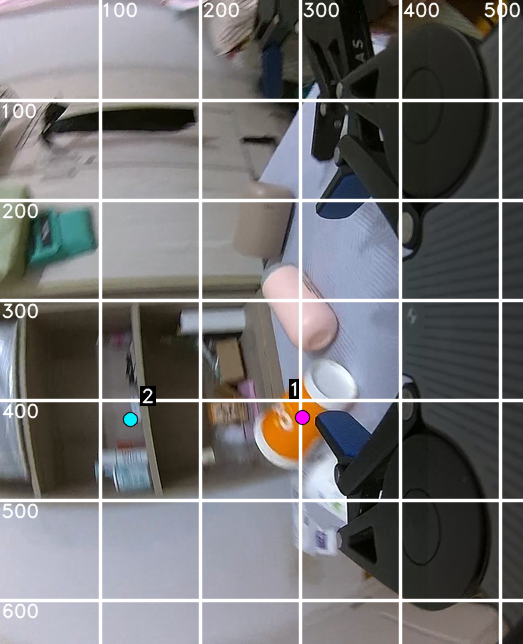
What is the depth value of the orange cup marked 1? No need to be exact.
0.31m

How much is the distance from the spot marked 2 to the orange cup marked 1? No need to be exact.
0.73m

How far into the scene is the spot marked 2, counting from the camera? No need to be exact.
0.86m

